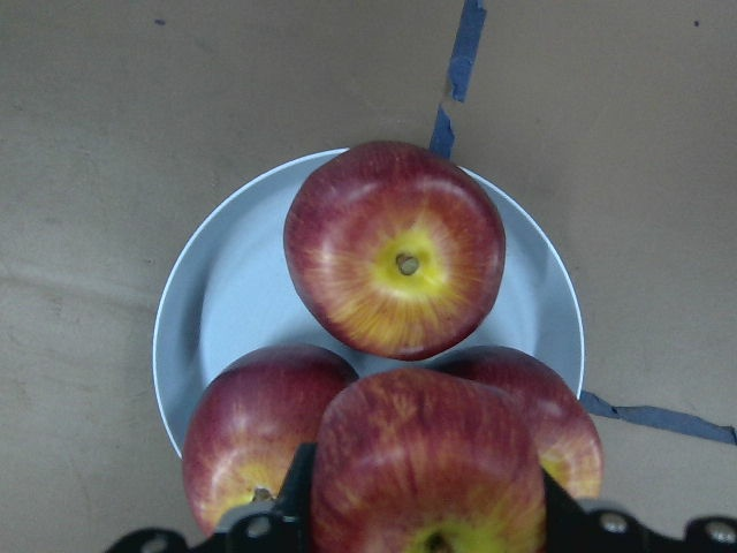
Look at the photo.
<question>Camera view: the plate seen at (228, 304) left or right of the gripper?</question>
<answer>left</answer>
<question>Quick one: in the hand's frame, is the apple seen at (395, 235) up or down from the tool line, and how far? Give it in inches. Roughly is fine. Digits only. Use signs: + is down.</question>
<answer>-3</answer>
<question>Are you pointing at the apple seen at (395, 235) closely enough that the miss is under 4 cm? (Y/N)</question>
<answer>N</answer>
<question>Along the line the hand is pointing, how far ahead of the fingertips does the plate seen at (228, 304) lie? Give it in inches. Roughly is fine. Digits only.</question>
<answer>3</answer>
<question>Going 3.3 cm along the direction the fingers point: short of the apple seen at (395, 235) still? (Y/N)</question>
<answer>N</answer>
